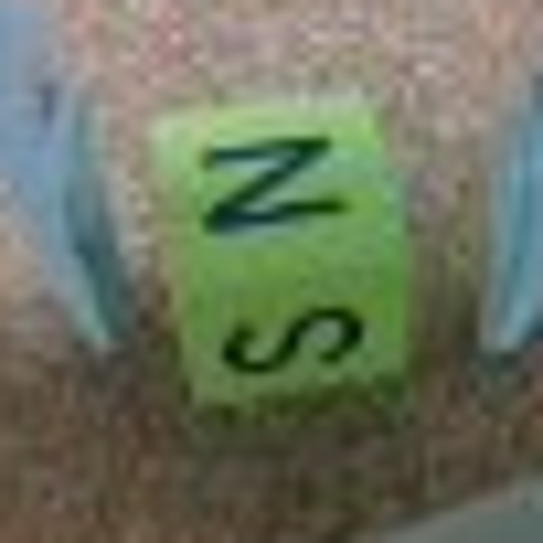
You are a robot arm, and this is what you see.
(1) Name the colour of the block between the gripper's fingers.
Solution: The block is yellow-green.
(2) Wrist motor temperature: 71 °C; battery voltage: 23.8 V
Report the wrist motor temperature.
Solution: 71 °C
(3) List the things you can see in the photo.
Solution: A lettered block and two gripper fingers
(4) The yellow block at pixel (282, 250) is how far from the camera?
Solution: Approximately 16.5 cm
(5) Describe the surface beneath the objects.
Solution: It is a speckled brown surface that looks like cork or carpet.
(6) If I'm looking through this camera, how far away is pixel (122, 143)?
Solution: Approximately 19.7 cm
